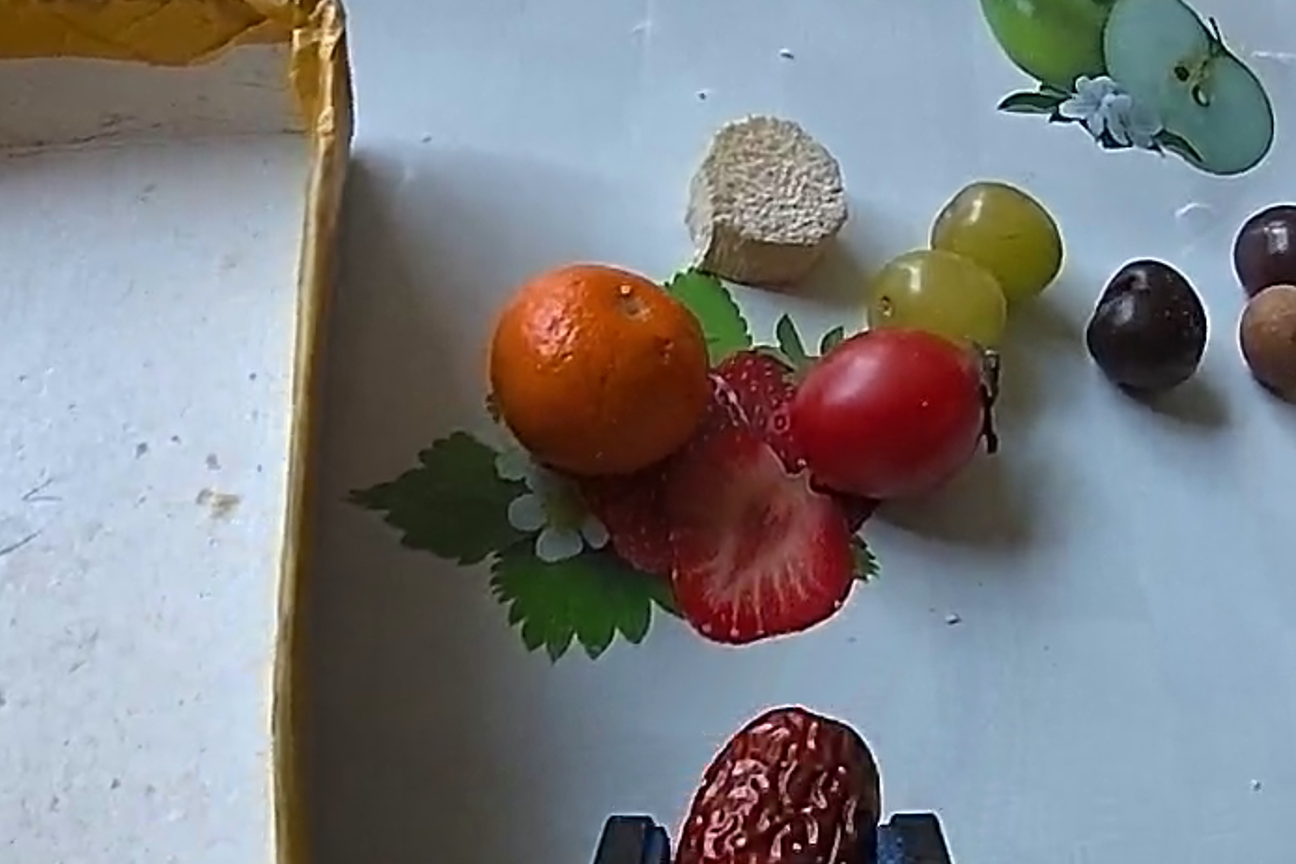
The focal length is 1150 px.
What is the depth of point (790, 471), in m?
0.206
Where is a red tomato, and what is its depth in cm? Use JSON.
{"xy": [891, 413], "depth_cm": 18.9}
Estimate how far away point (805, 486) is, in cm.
20.6
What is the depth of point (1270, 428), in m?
0.238
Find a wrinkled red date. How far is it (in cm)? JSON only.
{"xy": [777, 842], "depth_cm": 11.5}
